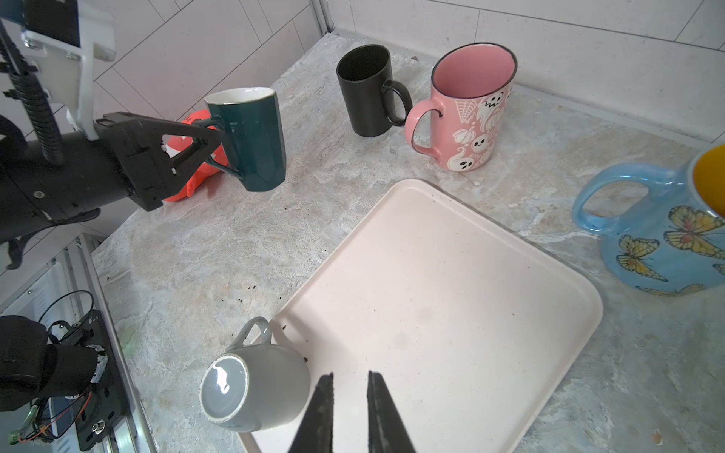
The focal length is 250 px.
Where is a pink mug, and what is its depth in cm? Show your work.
Pixel: (472, 76)
Endpoints: (431, 94), (502, 116)
Span in pixels = √((502 − 431)² + (116 − 94)²) = 74 px
True span ≈ 8.6 cm
Distance from the camera = focal length × true span ÷ span in pixels = 250 × 8.6 ÷ 74 = 29.1 cm
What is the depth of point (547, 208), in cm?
32.5
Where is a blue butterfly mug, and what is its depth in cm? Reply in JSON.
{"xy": [648, 230], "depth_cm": 22.2}
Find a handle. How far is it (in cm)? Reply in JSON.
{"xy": [653, 176], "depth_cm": 21.1}
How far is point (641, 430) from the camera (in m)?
0.223
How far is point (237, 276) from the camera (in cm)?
40.5
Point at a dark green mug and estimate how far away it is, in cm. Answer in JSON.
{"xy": [242, 109], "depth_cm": 26.9}
